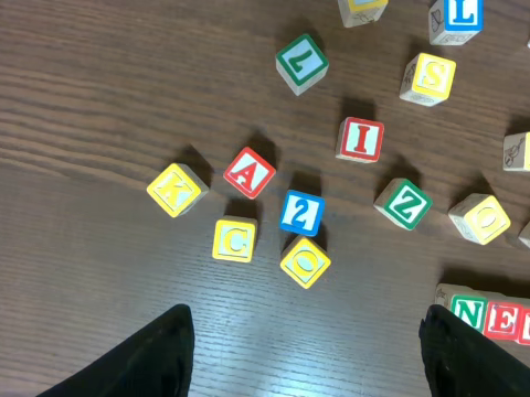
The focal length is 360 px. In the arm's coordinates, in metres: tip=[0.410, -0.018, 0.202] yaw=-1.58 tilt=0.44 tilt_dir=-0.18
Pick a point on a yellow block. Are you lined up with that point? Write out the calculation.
Yellow block: pixel (306, 263)
Going straight down, the gripper lands at: (284, 232)
Gap right in the image ≈ 0.016 m
Gap up in the image ≈ -0.021 m
Image right, in the arm's axes = (cos(yaw), sin(yaw)) = (cos(-1.58), sin(-1.58)) = (-0.009, -1.000)
Image up, in the arm's axes = (-sin(yaw), cos(yaw)) = (1.000, -0.009)
Move = gap right · image right + gap up · image up = 0.016 · (-0.009, -1.000) + (-0.021) · (1.000, -0.009) = (-0.021, -0.016) m
New position = tip + move = (0.410, -0.018) + (-0.021, -0.016) = (0.389, -0.034) m
Distance to move = √((-0.021)² + (-0.016)²) = 0.026 m
Lined up (within 0.02 m)? 0.026 ≥ 0.02, so no
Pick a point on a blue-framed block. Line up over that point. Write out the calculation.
Blue-framed block: pixel (296, 227)
Going straight down, the gripper lands at: (284, 232)
Gap right in the image ≈ 0.009 m
Gap up in the image ≈ 0.007 m
Image right, in the arm's axes = (cos(yaw), sin(yaw)) = (cos(-1.58), sin(-1.58)) = (-0.009, -1.000)
Image up, in the arm's axes = (-sin(yaw), cos(yaw)) = (1.000, -0.009)
Move = gap right · image right + gap up · image up = 0.009 · (-0.009, -1.000) + 0.007 · (1.000, -0.009) = (0.007, -0.009) m
New position = tip + move = (0.410, -0.018) + (0.007, -0.009) = (0.417, -0.027) m
Distance to move = √(0.007² + (-0.009)²) = 0.011 m
Lined up before moving (within 0.02 m)? 0.011 < 0.02, so yes
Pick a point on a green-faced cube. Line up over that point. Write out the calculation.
Green-faced cube: pixel (300, 61)
Going straight down, the gripper lands at: (284, 232)
Gap right in the image ≈ 0.011 m
Gap up in the image ≈ 0.131 m
Image right, in the arm's axes = (cos(yaw), sin(yaw)) = (cos(-1.58), sin(-1.58)) = (-0.009, -1.000)
Image up, in the arm's axes = (-sin(yaw), cos(yaw)) = (1.000, -0.009)
Move = gap right · image right + gap up · image up = 0.011 · (-0.009, -1.000) + 0.131 · (1.000, -0.009) = (0.131, -0.012) m
New position = tip + move = (0.410, -0.018) + (0.131, -0.012) = (0.541, -0.030) m
Distance to move = √(0.131² + (-0.012)²) = 0.132 m
Lined up before moving (within 0.02 m)? 0.132 ≥ 0.02, so no
